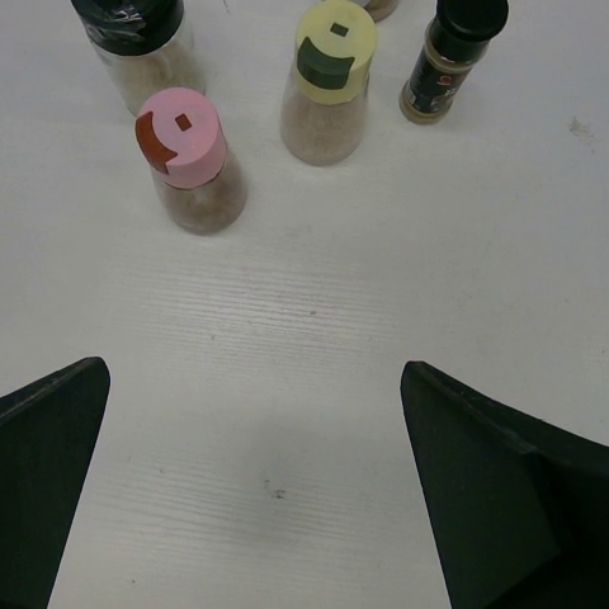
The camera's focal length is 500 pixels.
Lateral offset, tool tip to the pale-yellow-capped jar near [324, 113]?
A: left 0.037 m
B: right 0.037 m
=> B: right 0.037 m
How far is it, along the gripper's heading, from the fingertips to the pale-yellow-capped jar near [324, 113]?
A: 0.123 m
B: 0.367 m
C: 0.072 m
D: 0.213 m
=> D: 0.213 m
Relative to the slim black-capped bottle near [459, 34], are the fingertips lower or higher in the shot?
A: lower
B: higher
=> A: lower
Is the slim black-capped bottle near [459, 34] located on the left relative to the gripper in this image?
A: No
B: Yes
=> A: No
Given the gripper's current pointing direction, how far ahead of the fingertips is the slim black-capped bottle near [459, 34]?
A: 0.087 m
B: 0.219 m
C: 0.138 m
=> B: 0.219 m
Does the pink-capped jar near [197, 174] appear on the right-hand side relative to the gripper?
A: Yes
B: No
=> B: No
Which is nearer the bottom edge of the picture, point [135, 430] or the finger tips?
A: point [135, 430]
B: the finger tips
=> A: point [135, 430]
